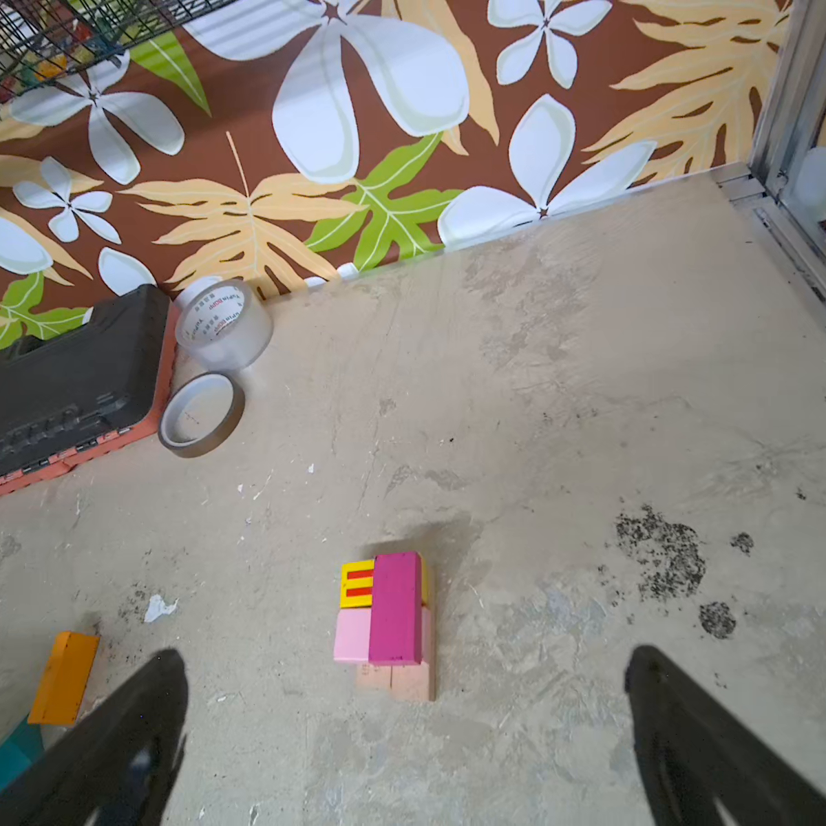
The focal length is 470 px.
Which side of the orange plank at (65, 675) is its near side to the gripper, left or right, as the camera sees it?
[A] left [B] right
B
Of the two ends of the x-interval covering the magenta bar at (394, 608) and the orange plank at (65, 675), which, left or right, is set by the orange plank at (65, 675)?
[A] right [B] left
B
